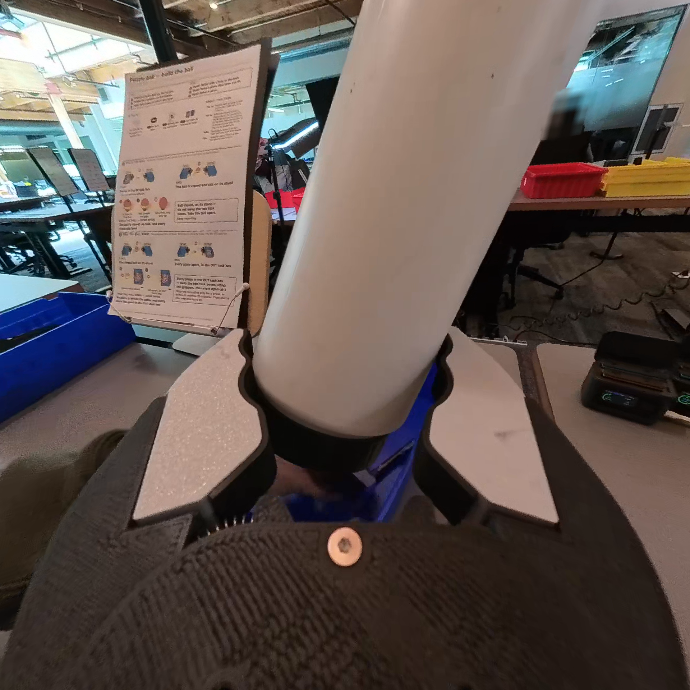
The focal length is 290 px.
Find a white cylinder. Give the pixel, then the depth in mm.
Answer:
(411, 208), 76 mm

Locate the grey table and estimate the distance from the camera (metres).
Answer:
(93,392), 0.523 metres

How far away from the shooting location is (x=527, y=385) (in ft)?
1.474

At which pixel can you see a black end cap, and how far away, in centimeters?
(324, 444), 9.8 centimeters

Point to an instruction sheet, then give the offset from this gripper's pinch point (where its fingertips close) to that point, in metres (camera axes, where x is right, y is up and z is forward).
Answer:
[187, 187], offset (-0.260, 0.251, 0.331)

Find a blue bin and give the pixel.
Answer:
(395, 482)

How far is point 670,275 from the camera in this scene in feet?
7.487

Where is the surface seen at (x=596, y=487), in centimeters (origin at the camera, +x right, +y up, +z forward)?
(5.5, -3.1, 6.3)

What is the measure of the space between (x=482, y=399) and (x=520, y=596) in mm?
49

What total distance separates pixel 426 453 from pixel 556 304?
2.467m

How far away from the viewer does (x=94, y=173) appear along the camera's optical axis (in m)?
2.576

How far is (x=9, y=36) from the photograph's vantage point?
13.218 feet

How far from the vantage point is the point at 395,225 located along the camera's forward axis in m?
0.077

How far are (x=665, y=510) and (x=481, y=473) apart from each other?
0.370 meters

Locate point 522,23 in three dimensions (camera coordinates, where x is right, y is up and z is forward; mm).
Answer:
(40, 72, 65)

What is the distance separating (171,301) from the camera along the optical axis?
49.8 cm

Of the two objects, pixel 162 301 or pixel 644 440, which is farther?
pixel 162 301

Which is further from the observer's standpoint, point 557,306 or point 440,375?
point 557,306

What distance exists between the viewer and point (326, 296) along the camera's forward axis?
8.5cm

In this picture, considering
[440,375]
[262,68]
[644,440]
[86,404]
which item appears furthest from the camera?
[86,404]

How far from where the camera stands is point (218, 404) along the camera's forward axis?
3.29 inches

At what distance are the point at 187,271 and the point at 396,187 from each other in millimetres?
502
